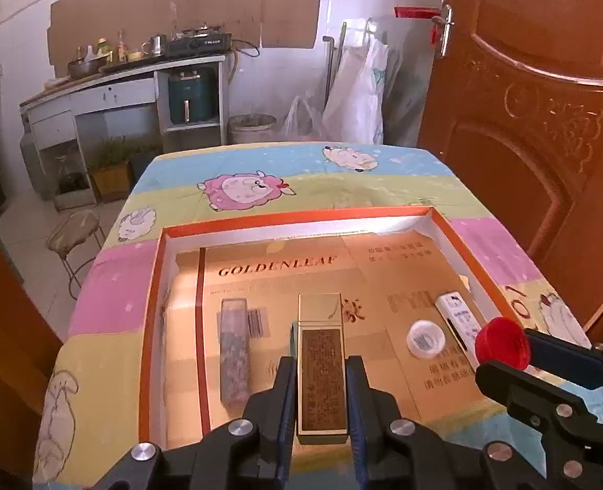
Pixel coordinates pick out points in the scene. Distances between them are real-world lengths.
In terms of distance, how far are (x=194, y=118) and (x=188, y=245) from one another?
1.480 m

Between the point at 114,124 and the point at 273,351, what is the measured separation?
197.5 cm

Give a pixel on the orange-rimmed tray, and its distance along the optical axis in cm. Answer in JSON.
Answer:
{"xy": [295, 220], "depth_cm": 33.0}

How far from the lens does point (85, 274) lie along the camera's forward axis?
118.1cm

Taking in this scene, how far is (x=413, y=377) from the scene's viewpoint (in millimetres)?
216

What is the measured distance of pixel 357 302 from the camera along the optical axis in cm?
26.7

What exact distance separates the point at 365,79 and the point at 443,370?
4.359 ft

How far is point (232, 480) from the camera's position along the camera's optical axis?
2.22 inches

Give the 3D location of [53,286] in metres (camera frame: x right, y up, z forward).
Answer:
(-1.135, -0.146, 1.126)

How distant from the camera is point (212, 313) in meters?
0.253

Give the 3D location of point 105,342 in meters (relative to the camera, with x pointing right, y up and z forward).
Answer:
(-0.170, -0.077, 0.228)

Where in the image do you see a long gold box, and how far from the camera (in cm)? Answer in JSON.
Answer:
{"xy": [321, 336], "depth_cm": 11.8}

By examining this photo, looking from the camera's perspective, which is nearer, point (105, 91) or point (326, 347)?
point (326, 347)

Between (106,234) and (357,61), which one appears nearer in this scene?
(357,61)

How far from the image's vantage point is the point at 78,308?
25.5cm

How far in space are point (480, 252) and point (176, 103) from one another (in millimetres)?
1631

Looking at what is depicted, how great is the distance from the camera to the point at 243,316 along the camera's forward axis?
22.8cm

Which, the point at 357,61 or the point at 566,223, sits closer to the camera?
the point at 566,223

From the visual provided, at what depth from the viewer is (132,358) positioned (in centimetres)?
21.9
